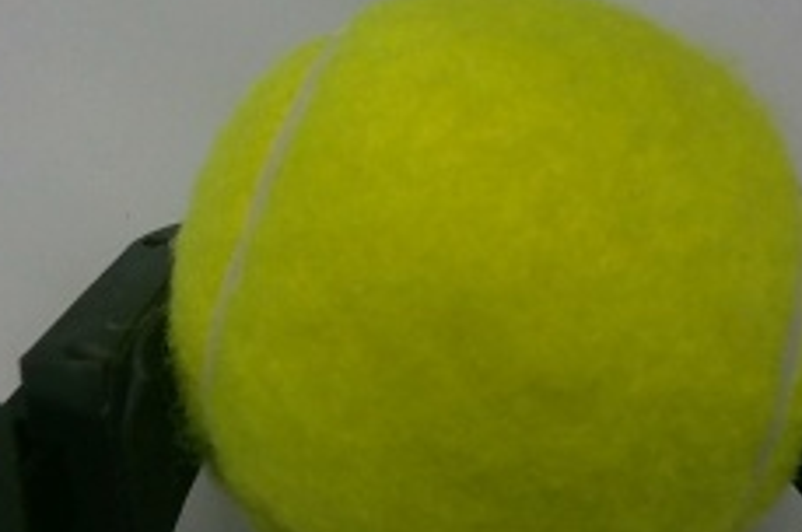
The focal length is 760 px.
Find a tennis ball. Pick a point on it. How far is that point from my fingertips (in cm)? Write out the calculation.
Where the fingertips would meet: pixel (468, 267), depth ≈ 11.2 cm
Tennis ball: pixel (506, 274), depth ≈ 5.9 cm
Ahead = object depth - fingertip depth = 5.9 - 11.2 = -5.3 cm
Right of the fingertips ≈ -0.1 cm
Down from the fingertips ≈ -0.3 cm
Straight-line distance = √(ahead² + right² + down²) = √((-5.3)² + (-0.1)² + (-0.3)²) = 5.3 cm
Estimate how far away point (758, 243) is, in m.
0.064
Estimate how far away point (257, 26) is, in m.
0.138
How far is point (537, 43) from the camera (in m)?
0.066
